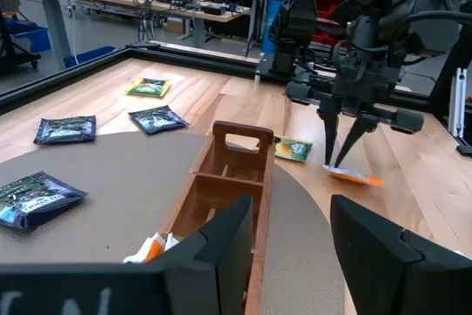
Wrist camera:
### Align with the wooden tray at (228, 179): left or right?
left

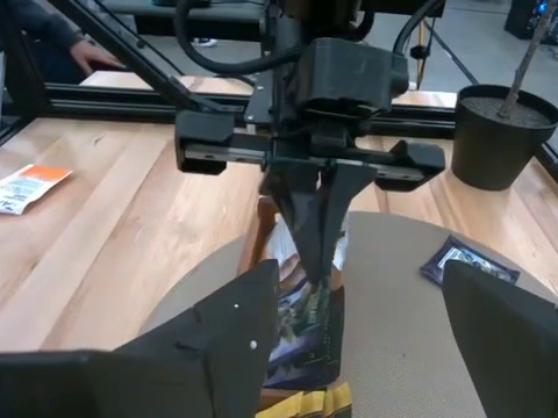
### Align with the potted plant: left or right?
right

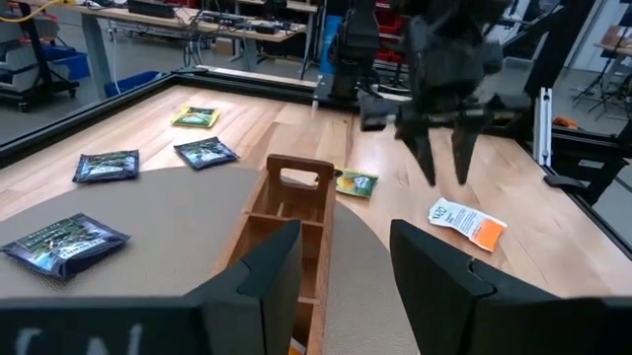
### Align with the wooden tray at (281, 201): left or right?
left

